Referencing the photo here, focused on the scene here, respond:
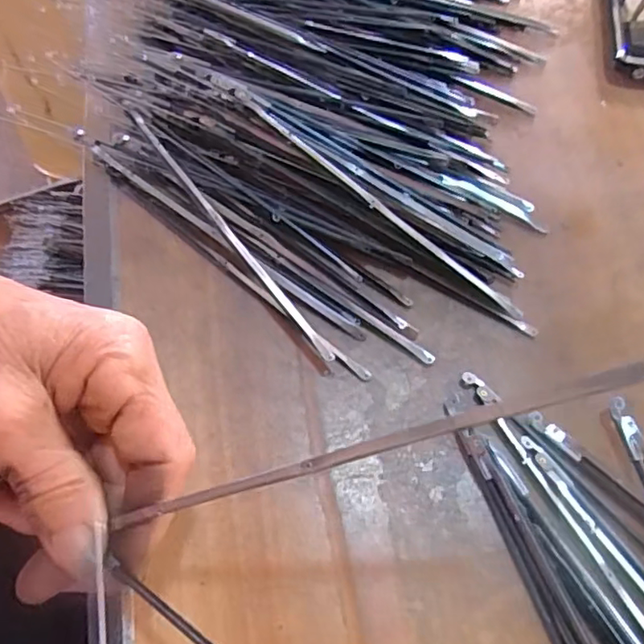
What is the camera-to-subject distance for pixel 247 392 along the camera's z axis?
10.54 inches

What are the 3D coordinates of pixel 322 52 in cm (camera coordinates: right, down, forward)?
(0.1, -15.5, 34.1)

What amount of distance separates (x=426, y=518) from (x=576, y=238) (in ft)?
0.55

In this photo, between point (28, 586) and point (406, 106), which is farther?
point (406, 106)

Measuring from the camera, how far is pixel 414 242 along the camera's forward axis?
11.39 inches

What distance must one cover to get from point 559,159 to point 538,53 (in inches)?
3.19

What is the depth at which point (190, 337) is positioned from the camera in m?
0.28

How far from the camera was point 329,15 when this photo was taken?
0.35 m

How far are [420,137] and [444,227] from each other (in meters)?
0.05

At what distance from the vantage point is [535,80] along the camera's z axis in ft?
1.15

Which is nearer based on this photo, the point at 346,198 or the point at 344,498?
the point at 344,498

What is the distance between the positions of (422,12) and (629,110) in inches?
5.47

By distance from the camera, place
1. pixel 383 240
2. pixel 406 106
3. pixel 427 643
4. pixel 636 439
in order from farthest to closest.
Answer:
pixel 406 106
pixel 383 240
pixel 636 439
pixel 427 643

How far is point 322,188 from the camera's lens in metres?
0.30

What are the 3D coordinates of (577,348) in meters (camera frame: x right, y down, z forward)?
(0.123, 0.013, 0.275)

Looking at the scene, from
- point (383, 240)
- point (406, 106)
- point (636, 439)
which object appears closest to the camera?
point (636, 439)

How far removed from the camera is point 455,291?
287 millimetres

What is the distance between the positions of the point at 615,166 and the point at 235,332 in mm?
235

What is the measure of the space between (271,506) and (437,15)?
30.3 cm

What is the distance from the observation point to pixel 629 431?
247mm

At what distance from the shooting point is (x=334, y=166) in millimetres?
300

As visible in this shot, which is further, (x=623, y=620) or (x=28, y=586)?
(x=623, y=620)

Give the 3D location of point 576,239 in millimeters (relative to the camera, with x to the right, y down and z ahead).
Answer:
(135, -43, 303)
